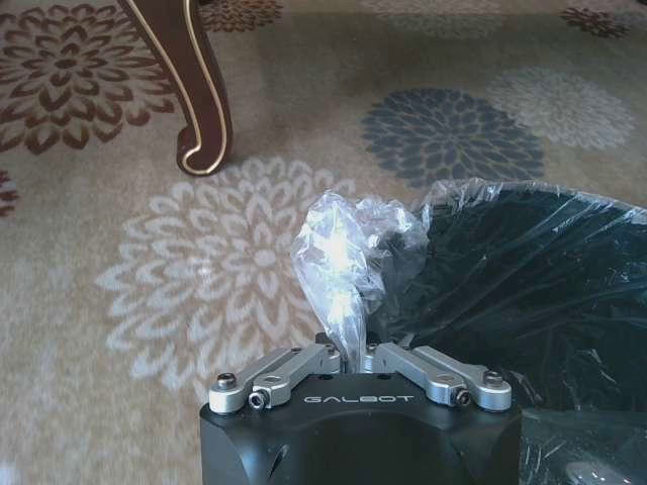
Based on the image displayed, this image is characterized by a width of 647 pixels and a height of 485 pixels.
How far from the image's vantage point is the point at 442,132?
82.4 centimetres

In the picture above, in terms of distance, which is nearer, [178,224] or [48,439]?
[48,439]

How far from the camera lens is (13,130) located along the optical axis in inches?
28.00

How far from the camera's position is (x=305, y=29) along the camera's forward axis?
41.29 inches

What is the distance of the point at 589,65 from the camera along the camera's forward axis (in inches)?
42.09

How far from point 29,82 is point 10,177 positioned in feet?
0.931

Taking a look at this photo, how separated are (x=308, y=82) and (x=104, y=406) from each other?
74.0cm

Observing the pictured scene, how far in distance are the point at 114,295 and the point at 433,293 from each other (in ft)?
1.519

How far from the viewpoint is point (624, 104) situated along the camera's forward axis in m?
0.958

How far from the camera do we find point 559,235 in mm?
233

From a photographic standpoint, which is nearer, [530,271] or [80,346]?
[530,271]

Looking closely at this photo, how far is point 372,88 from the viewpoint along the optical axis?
90.3 centimetres

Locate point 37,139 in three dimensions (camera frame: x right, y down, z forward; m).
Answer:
(-0.512, -0.192, 0.703)

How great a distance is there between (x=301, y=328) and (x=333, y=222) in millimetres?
353

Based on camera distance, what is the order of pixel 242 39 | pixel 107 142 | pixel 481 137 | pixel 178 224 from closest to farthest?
pixel 178 224 < pixel 107 142 < pixel 481 137 < pixel 242 39

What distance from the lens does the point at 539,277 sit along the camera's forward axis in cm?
24.0

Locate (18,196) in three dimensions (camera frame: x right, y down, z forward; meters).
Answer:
(-0.482, -0.081, 0.621)
